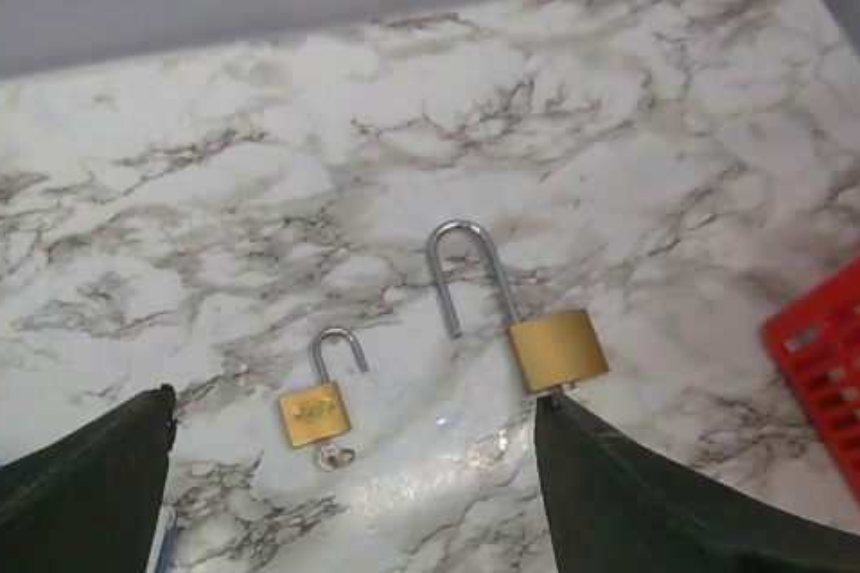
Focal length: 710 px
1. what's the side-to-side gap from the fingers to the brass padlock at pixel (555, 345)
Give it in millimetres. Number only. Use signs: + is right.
+116
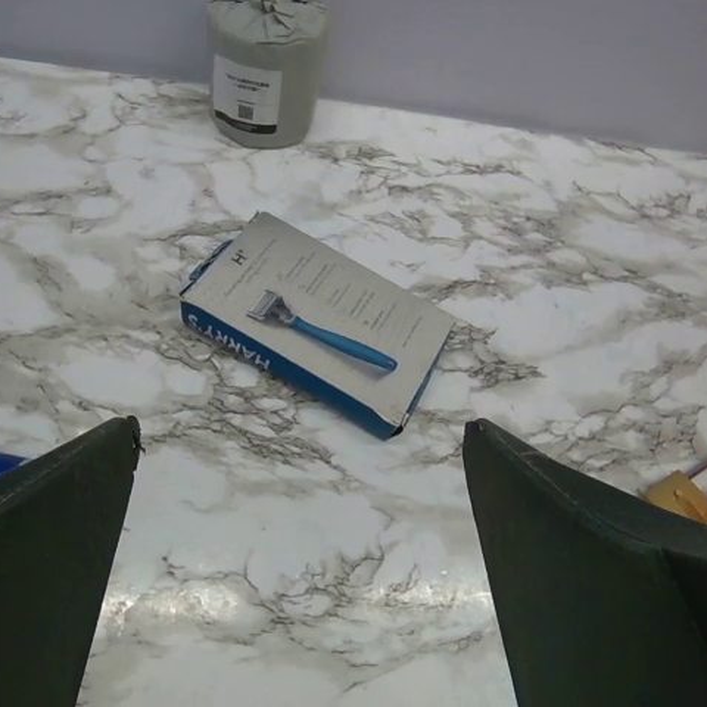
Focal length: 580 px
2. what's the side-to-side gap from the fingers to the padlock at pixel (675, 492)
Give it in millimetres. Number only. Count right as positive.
+281
